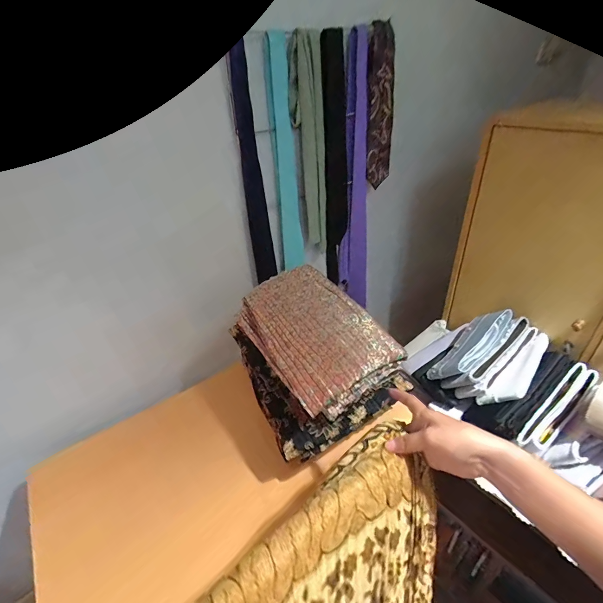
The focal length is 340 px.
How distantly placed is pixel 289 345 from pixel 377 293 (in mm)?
940

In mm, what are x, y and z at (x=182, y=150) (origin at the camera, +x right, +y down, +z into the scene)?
(-321, -406, 905)

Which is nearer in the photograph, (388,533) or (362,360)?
(388,533)

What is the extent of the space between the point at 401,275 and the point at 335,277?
0.416 m

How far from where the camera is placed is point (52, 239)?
0.887 m

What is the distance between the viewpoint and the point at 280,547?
0.956 feet

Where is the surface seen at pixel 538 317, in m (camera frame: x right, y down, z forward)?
(0.629, 0.044, 0.895)

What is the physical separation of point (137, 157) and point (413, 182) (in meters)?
0.784

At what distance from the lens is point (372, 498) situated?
345 millimetres

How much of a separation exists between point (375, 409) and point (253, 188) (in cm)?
51.1

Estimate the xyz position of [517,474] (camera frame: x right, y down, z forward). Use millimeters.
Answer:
(214, 171, 334)

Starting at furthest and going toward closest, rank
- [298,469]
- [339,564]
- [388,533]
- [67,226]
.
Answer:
[67,226]
[298,469]
[388,533]
[339,564]

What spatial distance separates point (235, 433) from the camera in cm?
68.1

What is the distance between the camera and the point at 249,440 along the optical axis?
0.671 metres

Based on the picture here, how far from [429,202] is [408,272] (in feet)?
1.101

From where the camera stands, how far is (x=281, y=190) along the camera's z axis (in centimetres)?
76.9

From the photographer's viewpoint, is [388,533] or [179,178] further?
[179,178]

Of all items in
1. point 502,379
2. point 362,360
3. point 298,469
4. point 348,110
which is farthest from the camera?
point 348,110

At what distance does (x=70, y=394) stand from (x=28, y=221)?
0.450 m

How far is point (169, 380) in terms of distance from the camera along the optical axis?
94.3 centimetres

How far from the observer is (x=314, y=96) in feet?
2.311

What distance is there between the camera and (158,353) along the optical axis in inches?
36.99
